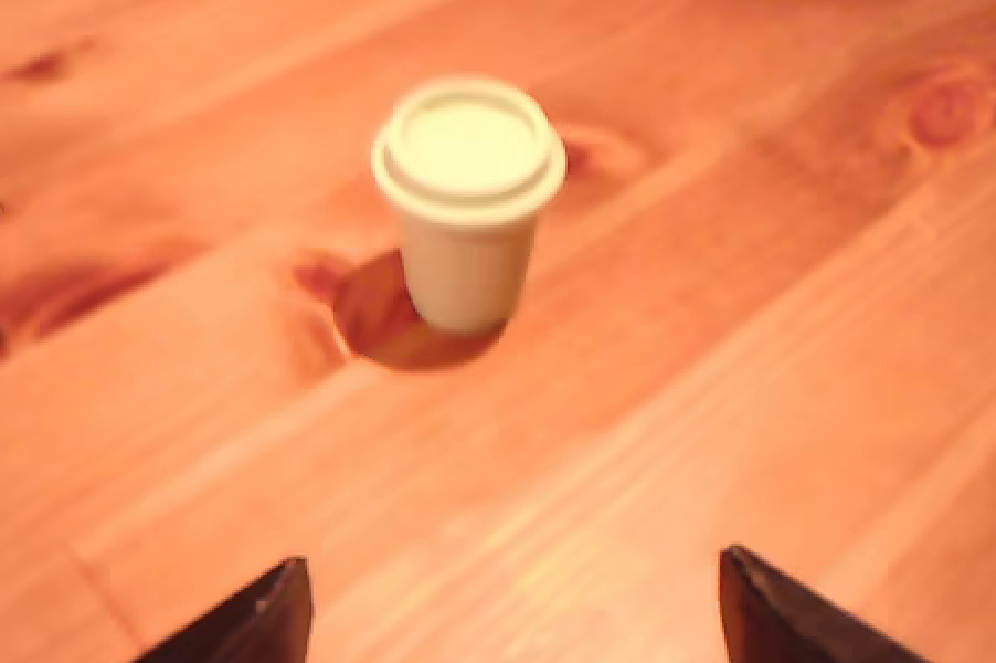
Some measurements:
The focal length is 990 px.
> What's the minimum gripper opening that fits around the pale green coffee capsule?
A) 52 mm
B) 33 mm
B
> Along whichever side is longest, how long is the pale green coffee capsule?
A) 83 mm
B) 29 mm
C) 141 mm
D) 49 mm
D
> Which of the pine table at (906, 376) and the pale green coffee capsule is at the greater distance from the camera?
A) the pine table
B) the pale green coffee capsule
A
